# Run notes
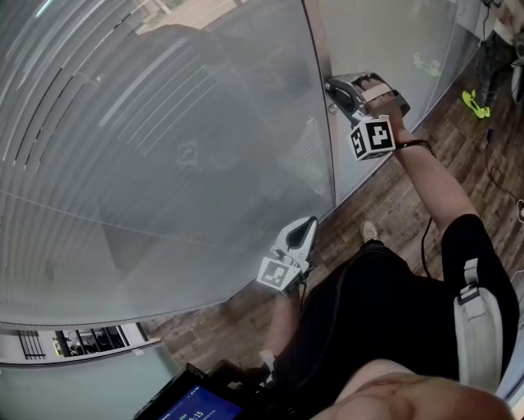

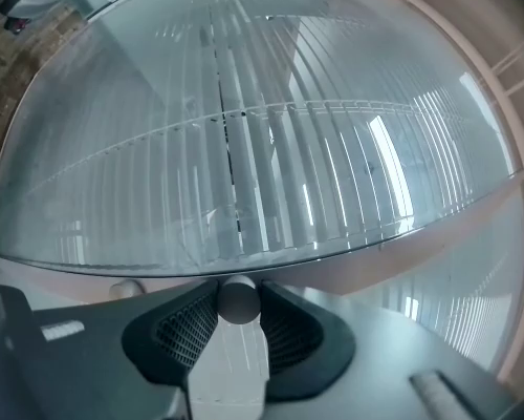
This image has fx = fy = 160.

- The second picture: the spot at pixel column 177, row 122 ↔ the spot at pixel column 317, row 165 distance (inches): 6.5
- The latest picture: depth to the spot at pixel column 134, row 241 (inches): 5.2
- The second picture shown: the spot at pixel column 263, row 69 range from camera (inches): 6.7
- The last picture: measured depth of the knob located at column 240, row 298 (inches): 4.3
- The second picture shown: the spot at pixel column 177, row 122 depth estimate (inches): 6.2
